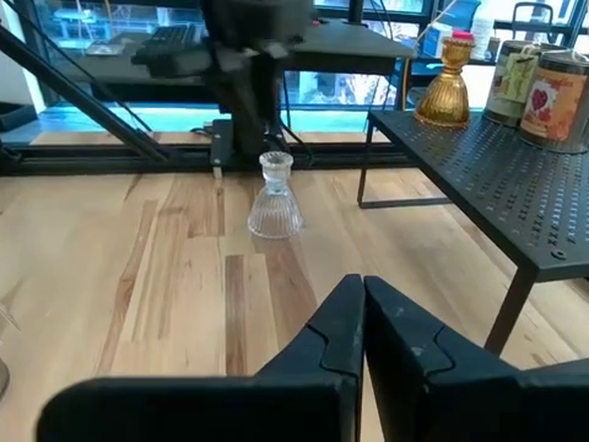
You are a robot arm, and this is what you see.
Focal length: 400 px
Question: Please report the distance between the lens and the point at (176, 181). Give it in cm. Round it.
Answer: The camera is 61 cm from the point at (176, 181).

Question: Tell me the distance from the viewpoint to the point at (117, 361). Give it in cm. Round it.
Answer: 33 cm from the camera.

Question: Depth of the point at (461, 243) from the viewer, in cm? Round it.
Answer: That's 49 cm.

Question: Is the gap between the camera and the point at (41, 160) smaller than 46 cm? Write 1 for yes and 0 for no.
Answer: 0

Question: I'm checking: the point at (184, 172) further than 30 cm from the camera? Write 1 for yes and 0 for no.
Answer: 1

